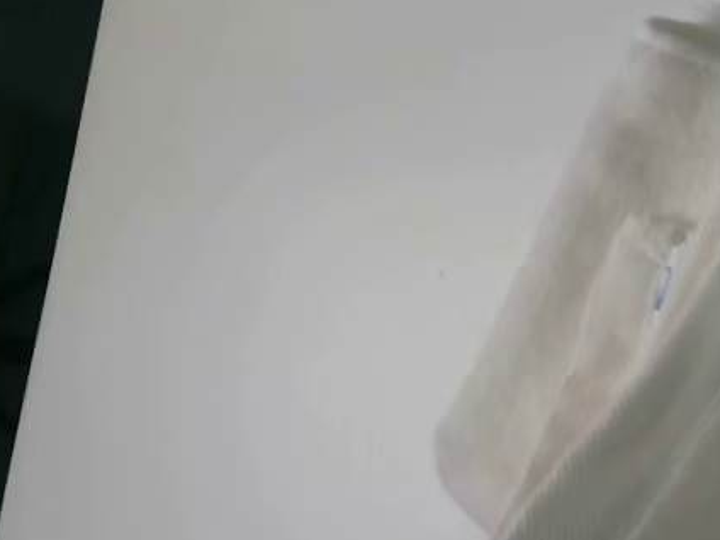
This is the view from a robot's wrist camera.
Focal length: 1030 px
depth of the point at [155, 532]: 0.487 meters
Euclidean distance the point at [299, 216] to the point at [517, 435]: 0.144 meters
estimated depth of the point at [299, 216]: 0.432 meters
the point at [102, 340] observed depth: 0.550 meters
